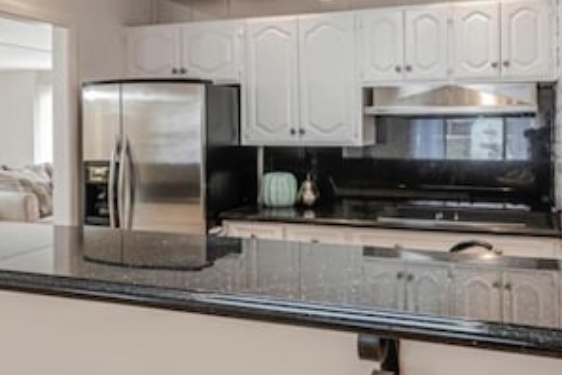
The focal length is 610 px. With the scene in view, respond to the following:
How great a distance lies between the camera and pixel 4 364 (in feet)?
5.31

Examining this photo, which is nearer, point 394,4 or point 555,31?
point 555,31

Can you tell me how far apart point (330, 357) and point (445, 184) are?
112 inches

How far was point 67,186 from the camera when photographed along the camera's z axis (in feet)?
13.3

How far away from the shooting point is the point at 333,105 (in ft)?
12.4

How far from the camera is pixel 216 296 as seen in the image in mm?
1015

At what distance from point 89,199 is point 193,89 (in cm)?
101

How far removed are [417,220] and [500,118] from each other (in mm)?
864

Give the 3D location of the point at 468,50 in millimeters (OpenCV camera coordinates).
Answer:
(1071, -784, 3374)

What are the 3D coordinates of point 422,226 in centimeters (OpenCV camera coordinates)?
(79, 21, 334)

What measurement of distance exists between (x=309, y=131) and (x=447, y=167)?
0.92 meters

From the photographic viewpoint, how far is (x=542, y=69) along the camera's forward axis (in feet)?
10.5

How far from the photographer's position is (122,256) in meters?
1.34

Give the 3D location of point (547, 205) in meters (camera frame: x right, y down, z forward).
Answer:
(1.62, 0.11, 3.61)

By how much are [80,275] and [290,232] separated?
258 centimetres

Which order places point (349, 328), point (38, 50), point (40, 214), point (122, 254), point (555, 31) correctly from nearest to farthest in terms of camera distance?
point (349, 328) < point (122, 254) < point (555, 31) < point (40, 214) < point (38, 50)

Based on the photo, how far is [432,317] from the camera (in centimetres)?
87

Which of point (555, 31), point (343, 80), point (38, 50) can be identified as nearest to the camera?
point (555, 31)

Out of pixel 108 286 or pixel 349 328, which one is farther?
pixel 108 286

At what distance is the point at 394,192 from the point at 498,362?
9.73 feet

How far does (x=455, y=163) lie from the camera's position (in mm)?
3851

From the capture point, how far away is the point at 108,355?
1477mm

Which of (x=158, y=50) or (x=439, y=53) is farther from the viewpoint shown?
(x=158, y=50)
